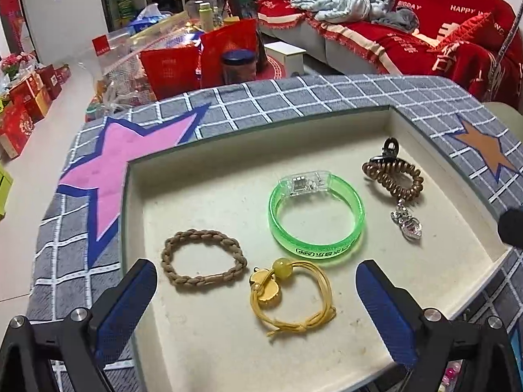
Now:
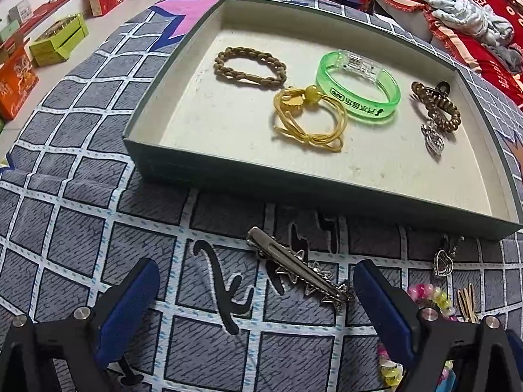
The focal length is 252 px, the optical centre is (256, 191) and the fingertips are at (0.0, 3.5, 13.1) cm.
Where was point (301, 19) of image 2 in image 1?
[219, 151]
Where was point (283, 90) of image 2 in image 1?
[252, 281]
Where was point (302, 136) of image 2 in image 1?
[297, 328]
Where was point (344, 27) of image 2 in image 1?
[268, 134]
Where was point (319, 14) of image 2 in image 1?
[236, 135]
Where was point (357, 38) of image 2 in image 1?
[285, 137]
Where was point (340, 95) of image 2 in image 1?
[308, 253]
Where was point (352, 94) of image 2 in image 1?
[321, 247]
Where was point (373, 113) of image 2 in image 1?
[346, 248]
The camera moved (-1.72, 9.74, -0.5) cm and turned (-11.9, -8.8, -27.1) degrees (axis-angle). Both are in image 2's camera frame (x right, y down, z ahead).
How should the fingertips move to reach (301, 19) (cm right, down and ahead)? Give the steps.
Same point in image 1: (219, 151)
Lens distortion: too large to triangulate
Depth by eye ≈ 21.5 cm
Right of the camera ≈ 4.7 cm
Down from the camera ≈ -17.9 cm
Offset = (right, down, depth) - fingertips = (4.7, -17.9, 21.5) - (0.0, 3.5, 13.1) = (4.7, -21.4, 8.4) cm
Would the fingertips close on that exact spot? no
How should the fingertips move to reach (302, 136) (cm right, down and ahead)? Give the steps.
Same point in image 1: (297, 328)
Lens distortion: too large to triangulate
Depth by eye ≈ 15.4 cm
Right of the camera = (x - centre x) × depth / focal length = (302 - 256) × 15.4 / 252 = 2.8 cm
Down from the camera = (y - centre y) × depth / focal length = (136 - 191) × 15.4 / 252 = -3.4 cm
Offset = (right, down, depth) - fingertips = (2.8, -3.4, 15.4) - (0.0, 3.5, 13.1) = (2.8, -6.9, 2.3) cm
Would the fingertips close on that exact spot? no
